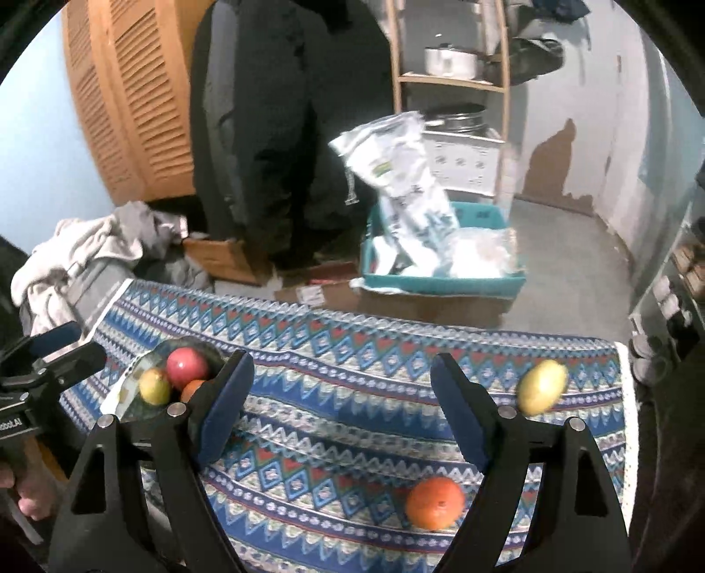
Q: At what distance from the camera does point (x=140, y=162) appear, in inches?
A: Maybe 28.0 inches.
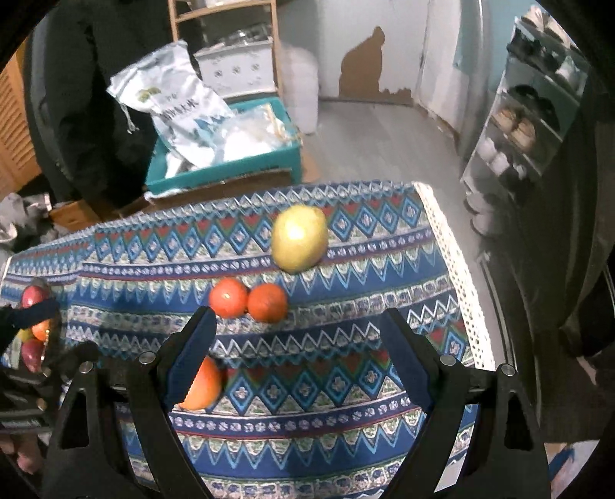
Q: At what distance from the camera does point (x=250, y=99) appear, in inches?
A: Maybe 23.6 inches.
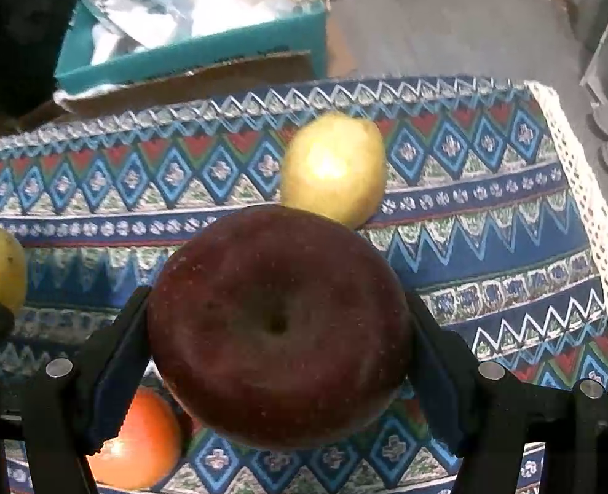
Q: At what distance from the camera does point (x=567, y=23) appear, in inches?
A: Maybe 36.8 inches.
